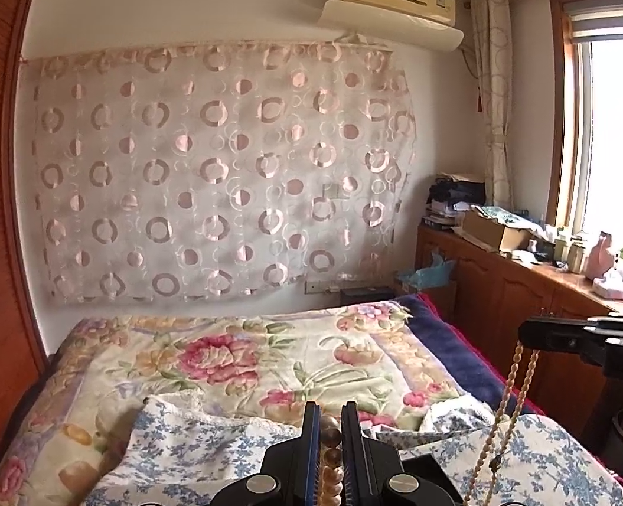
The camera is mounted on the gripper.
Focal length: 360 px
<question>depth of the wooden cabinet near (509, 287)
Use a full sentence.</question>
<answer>Seen from the camera, the wooden cabinet near (509, 287) lies at a depth of 1583 millimetres.</answer>
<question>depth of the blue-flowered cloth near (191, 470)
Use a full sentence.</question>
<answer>Seen from the camera, the blue-flowered cloth near (191, 470) lies at a depth of 599 millimetres.</answer>
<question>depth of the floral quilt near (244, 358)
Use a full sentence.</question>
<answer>Seen from the camera, the floral quilt near (244, 358) lies at a depth of 1145 millimetres.</answer>
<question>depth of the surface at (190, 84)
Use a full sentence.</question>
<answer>Seen from the camera, the surface at (190, 84) lies at a depth of 1776 millimetres.</answer>
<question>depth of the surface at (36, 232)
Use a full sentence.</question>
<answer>Seen from the camera, the surface at (36, 232) lies at a depth of 1684 millimetres.</answer>
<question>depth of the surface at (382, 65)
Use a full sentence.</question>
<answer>Seen from the camera, the surface at (382, 65) lies at a depth of 2011 millimetres.</answer>
